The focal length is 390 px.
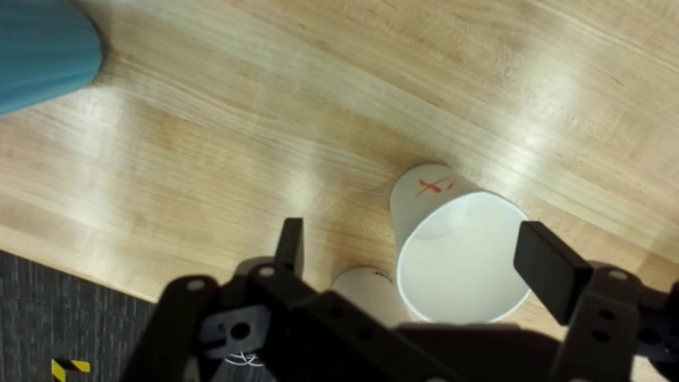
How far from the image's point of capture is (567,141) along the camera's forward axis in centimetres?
27.2

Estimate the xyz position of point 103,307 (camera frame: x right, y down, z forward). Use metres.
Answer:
(-0.882, 0.434, 1.452)

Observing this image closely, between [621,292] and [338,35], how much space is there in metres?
0.202

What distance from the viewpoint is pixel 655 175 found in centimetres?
28.2

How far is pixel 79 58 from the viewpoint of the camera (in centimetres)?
21.7

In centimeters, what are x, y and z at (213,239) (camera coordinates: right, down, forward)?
(-9.6, 3.6, 29.5)

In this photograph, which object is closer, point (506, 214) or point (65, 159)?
point (506, 214)

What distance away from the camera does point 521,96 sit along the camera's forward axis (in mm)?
260

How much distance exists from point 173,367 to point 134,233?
9.63 inches

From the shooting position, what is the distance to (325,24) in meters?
0.242

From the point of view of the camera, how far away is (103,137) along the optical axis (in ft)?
0.869

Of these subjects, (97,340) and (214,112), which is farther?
(97,340)

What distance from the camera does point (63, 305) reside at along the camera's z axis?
1447 mm

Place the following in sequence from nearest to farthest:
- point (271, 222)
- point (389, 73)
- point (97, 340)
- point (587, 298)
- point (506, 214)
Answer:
point (587, 298) < point (506, 214) < point (389, 73) < point (271, 222) < point (97, 340)

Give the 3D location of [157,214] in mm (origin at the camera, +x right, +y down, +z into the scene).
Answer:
(-134, 17, 286)

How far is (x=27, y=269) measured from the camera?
1392 millimetres

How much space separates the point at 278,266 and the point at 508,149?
0.214 meters

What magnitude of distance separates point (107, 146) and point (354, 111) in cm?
17.0

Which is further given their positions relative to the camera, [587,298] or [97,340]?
[97,340]

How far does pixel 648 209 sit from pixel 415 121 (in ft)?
0.630

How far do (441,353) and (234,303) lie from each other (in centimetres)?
5.7

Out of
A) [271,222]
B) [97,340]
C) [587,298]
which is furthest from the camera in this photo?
[97,340]

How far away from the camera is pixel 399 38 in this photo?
0.246 meters
